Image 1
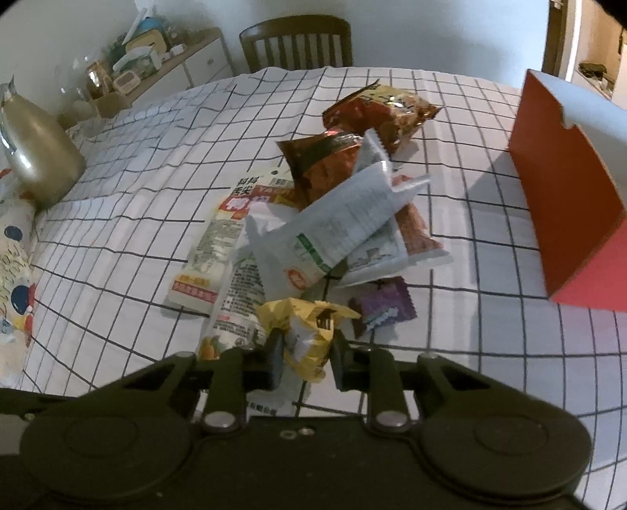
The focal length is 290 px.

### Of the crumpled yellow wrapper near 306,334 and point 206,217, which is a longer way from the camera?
Between the crumpled yellow wrapper near 306,334 and point 206,217, the one lying at greater depth is point 206,217.

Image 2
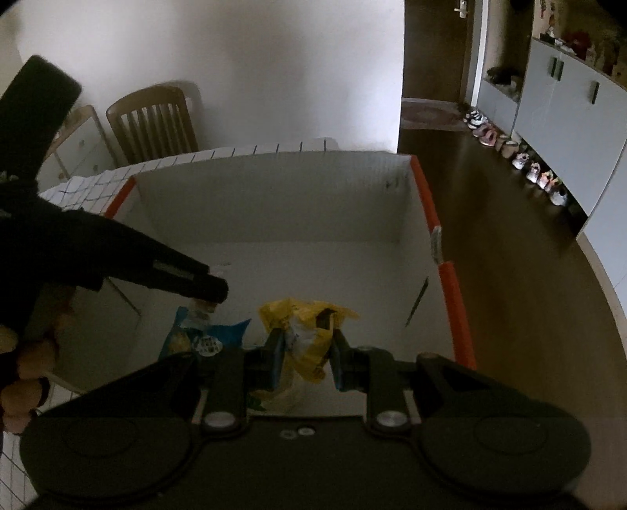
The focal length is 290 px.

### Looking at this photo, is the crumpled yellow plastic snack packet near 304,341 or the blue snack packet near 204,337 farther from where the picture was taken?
Of the crumpled yellow plastic snack packet near 304,341 and the blue snack packet near 204,337, the one with the larger depth is the blue snack packet.

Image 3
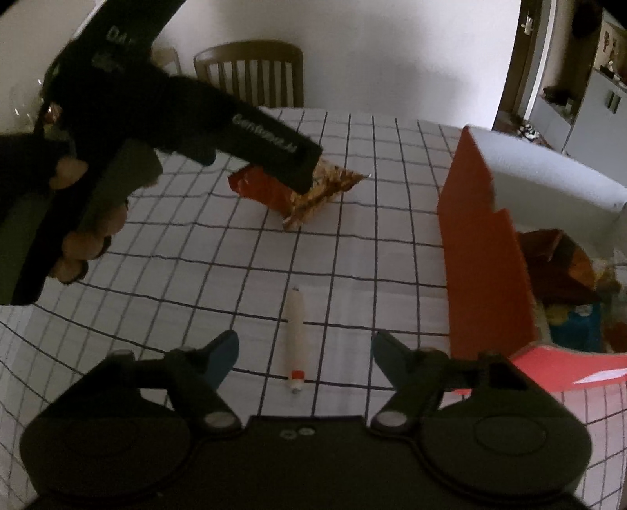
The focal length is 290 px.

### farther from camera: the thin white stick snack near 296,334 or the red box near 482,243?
From the camera's viewpoint, the farther of the thin white stick snack near 296,334 and the red box near 482,243 is the thin white stick snack.

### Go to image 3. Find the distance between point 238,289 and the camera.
From the lens, point 238,289 is about 0.257 m away.

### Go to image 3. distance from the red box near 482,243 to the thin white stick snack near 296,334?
The estimated distance from the thin white stick snack near 296,334 to the red box near 482,243 is 0.158 m.

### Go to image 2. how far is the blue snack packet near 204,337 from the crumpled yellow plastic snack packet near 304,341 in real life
The distance separating the crumpled yellow plastic snack packet near 304,341 and the blue snack packet near 204,337 is roughly 0.118 m.

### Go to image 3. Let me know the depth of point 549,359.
The depth of point 549,359 is 0.112 m.

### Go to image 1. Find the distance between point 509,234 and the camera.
Looking through the camera, point 509,234 is about 0.212 m away.

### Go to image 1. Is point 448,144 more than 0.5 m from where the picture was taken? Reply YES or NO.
NO.

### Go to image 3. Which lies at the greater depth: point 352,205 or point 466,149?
Of the pair point 352,205 and point 466,149, the one farther out is point 352,205.

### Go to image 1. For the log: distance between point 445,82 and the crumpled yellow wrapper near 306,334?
The distance of point 445,82 from the crumpled yellow wrapper near 306,334 is about 0.472 m.

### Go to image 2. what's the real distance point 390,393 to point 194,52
Measured point to point, point 390,393 and point 194,52 are 1.173 m apart.

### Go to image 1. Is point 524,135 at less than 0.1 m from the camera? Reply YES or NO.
NO.

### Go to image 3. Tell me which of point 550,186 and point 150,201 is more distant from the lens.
For point 550,186 versus point 150,201, the deeper object is point 150,201.

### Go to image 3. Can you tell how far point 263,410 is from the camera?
Relative to the camera, point 263,410 sits at a depth of 0.196 m.

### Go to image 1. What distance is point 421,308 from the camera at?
The photo places point 421,308 at a depth of 0.196 m.

